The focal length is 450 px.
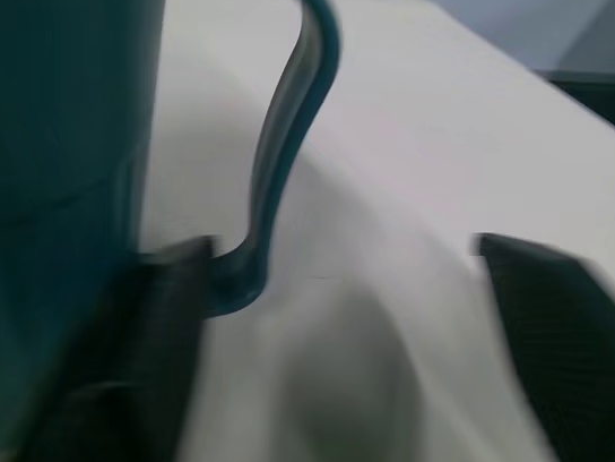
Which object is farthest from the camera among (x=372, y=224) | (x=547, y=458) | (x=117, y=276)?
(x=372, y=224)

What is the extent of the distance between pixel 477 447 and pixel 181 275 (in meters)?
0.077

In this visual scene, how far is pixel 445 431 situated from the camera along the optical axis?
0.102 m

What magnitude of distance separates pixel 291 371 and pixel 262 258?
0.028 metres

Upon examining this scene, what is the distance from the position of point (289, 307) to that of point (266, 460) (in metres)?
0.040

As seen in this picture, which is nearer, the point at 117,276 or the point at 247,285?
the point at 117,276

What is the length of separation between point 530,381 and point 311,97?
62 mm

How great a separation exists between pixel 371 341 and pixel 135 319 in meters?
0.072

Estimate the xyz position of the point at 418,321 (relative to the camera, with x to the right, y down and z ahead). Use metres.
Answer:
(0.031, 0.025, 0.124)

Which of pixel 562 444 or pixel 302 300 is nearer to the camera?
pixel 562 444

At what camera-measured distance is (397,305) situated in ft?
0.419

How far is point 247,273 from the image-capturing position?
0.107 m

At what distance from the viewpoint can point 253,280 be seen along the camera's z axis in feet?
0.363

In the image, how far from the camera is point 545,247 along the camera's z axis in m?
0.086

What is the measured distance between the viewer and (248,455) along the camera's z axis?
9.1 centimetres

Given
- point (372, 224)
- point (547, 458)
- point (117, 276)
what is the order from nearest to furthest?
1. point (117, 276)
2. point (547, 458)
3. point (372, 224)

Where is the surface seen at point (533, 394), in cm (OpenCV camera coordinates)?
(3.9, 2.9, 7.8)

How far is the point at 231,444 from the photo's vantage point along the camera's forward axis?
0.091m

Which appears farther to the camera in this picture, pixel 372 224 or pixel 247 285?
pixel 372 224

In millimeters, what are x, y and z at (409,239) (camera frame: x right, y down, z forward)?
(34, 3, 151)

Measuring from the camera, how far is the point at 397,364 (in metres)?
0.113

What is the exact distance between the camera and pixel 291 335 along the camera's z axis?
0.373ft

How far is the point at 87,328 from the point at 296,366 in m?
0.059
